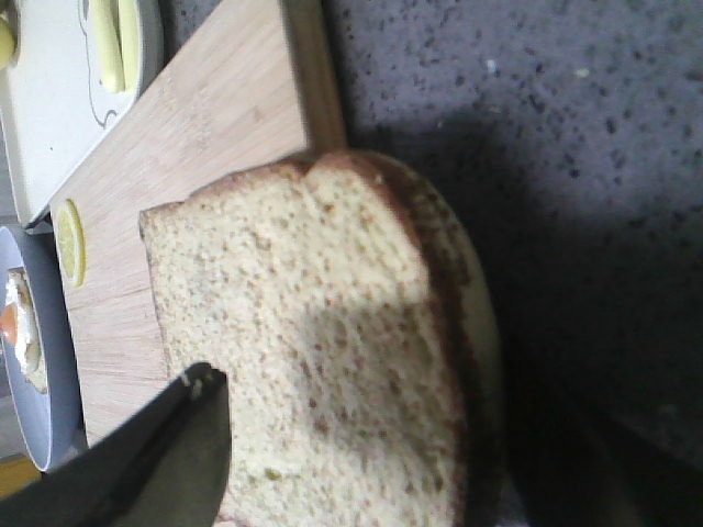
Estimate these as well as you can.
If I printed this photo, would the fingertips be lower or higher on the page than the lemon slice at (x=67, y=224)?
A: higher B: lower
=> B
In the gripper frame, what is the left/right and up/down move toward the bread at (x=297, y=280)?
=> Left 16 mm, up 16 mm.
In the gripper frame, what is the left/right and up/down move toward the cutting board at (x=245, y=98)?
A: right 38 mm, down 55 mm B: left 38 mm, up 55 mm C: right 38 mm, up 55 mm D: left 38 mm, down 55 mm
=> B
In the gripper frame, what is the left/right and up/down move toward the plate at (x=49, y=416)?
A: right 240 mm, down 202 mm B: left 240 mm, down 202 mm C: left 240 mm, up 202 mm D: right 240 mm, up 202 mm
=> B
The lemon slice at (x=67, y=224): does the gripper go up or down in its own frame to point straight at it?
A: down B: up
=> A
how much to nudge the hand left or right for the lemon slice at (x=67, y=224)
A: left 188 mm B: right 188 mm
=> A
